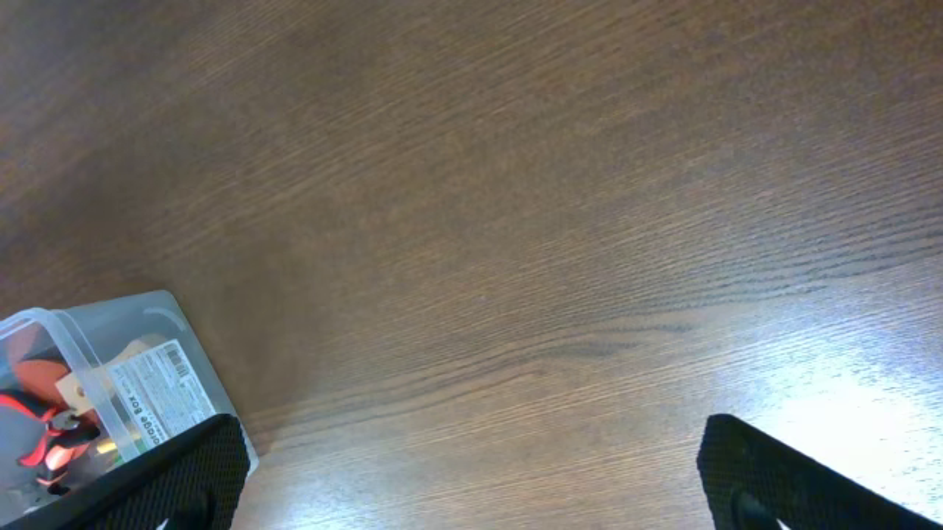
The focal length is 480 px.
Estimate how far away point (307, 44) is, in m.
0.317
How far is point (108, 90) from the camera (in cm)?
35.9
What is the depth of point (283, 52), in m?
0.321
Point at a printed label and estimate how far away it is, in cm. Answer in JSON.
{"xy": [158, 387], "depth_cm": 32.2}
